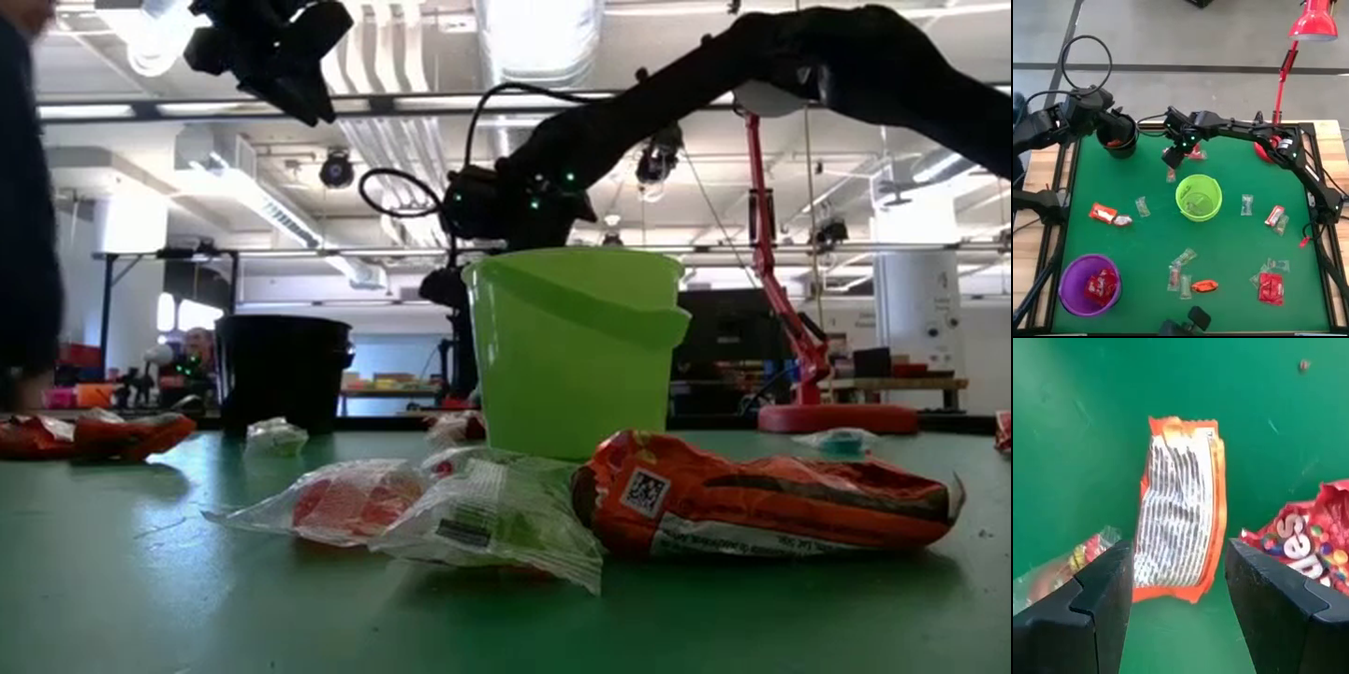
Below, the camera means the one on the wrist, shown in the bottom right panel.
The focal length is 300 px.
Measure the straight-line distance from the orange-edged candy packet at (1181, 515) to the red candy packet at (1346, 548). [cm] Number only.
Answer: 6.7
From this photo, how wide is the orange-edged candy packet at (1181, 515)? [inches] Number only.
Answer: 1.4
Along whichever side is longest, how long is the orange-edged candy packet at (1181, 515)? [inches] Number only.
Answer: 3.0
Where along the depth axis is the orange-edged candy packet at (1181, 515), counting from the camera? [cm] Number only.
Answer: 12.4
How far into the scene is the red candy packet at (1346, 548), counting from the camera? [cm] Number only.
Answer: 12.1
